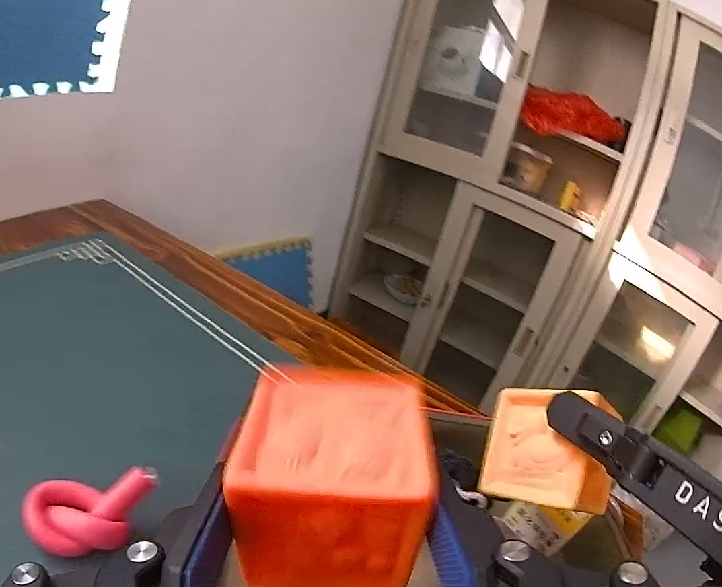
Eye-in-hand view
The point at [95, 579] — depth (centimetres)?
5.3 centimetres

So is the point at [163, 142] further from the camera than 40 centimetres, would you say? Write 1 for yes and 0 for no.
1

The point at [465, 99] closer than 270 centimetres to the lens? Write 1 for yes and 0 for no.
1

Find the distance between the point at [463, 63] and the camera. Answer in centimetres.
125.7 centimetres

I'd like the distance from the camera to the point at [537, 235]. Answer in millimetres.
1522 millimetres

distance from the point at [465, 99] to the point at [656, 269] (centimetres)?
80.1 centimetres

